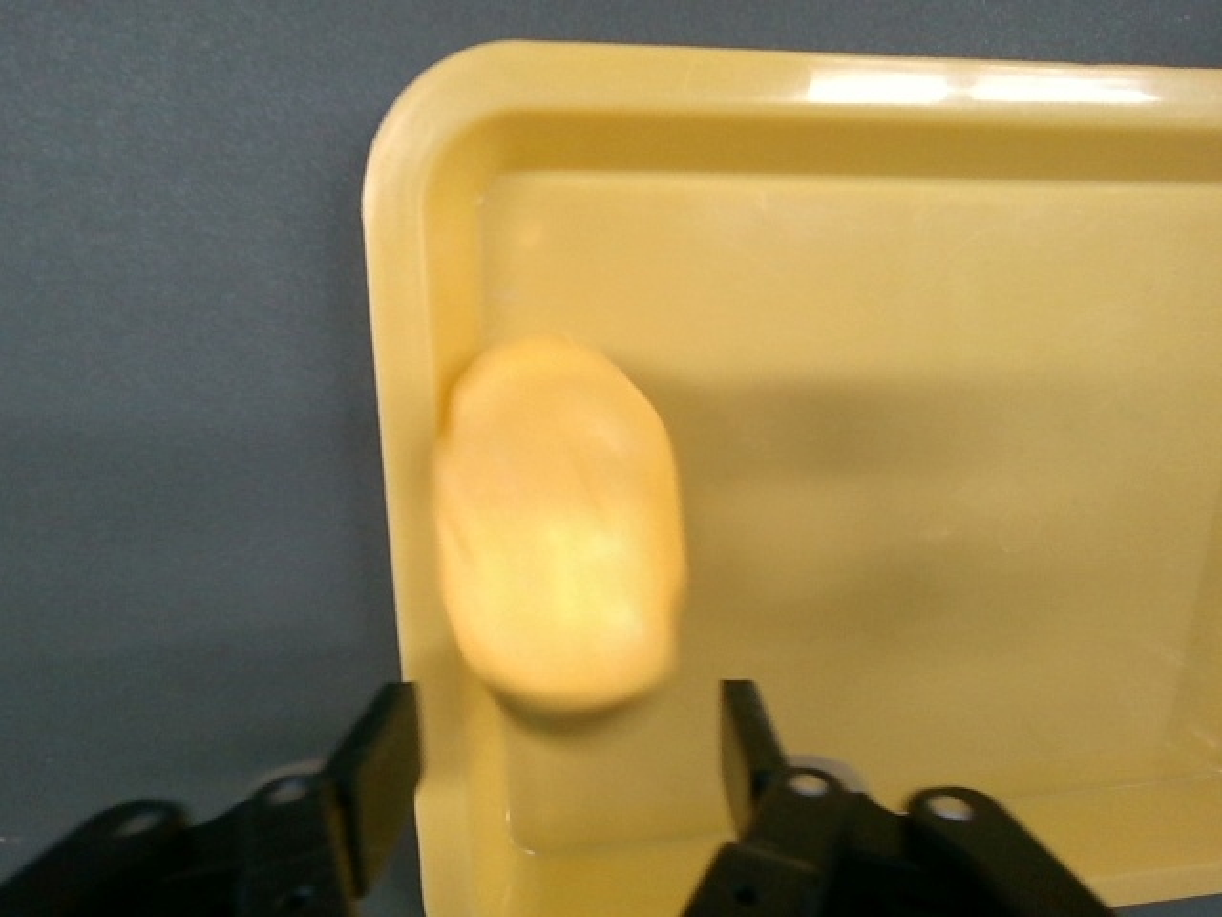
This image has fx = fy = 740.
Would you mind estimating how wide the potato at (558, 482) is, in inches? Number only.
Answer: 2.1
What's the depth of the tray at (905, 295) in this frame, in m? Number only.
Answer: 0.219
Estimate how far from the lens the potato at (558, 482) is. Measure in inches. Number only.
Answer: 6.1
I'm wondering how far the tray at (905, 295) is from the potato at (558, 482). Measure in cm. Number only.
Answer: 12.8
